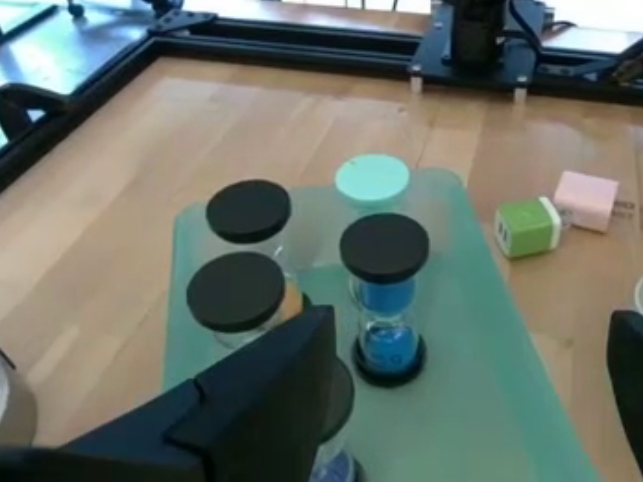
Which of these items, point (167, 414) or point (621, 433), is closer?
point (167, 414)

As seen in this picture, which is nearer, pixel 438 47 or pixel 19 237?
pixel 19 237

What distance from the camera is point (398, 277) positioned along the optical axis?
0.970 feet

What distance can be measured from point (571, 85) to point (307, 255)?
0.331 meters

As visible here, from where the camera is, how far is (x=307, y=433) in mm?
91

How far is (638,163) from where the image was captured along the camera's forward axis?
48.8 centimetres

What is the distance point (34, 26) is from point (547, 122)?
3026mm

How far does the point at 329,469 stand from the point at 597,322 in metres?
0.204

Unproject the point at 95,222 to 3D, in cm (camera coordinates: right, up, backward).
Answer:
(-17.8, 1.5, -51.0)

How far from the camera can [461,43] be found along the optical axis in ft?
1.902

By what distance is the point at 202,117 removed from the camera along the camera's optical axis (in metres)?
0.615

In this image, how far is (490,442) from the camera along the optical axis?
12.83 inches

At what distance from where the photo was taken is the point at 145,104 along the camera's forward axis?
64.3cm

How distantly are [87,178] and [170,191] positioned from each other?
0.082 metres

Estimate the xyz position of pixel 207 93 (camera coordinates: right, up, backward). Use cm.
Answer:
(-11.6, 15.5, -64.9)

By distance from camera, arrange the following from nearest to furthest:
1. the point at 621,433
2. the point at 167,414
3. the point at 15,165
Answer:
the point at 167,414 < the point at 621,433 < the point at 15,165

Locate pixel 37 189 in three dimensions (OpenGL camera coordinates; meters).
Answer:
(-0.238, 0.045, -0.549)

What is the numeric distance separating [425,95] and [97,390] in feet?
1.327

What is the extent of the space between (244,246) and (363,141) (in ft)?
0.837

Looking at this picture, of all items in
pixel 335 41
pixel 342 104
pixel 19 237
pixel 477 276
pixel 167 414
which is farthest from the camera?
pixel 335 41

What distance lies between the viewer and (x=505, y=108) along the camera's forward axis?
574 millimetres

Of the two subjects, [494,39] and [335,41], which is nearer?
[494,39]

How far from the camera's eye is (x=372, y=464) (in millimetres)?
328
